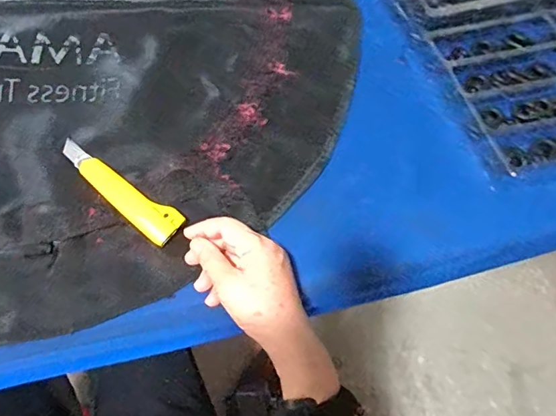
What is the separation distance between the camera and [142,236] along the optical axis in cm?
46.9

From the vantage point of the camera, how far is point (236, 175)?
524 millimetres

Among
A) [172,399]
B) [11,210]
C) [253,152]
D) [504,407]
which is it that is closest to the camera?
[11,210]

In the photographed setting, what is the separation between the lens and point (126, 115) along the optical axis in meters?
0.533

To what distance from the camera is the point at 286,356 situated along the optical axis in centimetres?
40.0

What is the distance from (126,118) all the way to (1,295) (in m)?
0.244

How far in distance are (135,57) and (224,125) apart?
0.153m

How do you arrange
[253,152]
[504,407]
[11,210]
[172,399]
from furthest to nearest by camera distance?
[504,407] → [172,399] → [253,152] → [11,210]

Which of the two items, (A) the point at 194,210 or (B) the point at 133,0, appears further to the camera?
(B) the point at 133,0

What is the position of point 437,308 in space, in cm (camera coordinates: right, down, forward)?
(37.5, 24.6, 126.1)

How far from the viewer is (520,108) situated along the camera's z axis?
626 millimetres

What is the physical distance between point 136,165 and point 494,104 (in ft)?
1.412

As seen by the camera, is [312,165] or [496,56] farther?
[496,56]

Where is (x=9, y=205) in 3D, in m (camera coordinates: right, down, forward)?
(-0.290, -0.002, 0.456)

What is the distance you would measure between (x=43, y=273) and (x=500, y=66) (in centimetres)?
60.0

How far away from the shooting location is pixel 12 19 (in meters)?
0.559

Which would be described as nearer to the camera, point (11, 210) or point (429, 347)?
point (11, 210)

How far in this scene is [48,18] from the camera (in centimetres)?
57.1

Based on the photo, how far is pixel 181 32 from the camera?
0.604m

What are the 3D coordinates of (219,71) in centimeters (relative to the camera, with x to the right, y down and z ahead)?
(-7.6, -17.3, 58.6)

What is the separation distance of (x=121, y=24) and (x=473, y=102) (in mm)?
449

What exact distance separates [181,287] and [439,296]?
95.1 centimetres

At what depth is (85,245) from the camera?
0.457 metres
